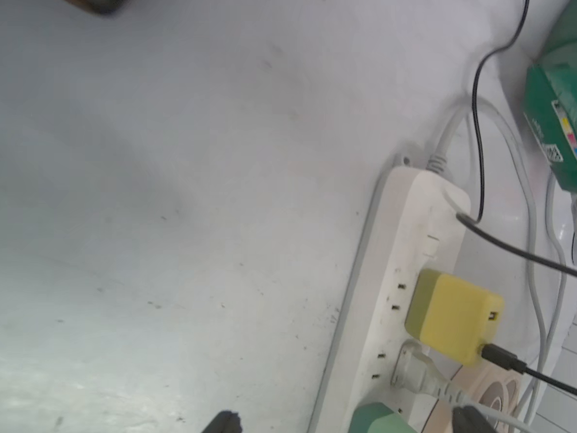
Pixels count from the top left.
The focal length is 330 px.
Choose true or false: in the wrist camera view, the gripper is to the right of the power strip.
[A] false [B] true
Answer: A
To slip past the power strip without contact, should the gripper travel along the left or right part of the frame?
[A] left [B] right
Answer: A
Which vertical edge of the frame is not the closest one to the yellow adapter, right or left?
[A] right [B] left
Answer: B
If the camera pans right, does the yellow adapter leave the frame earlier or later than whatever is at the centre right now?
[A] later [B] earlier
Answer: A
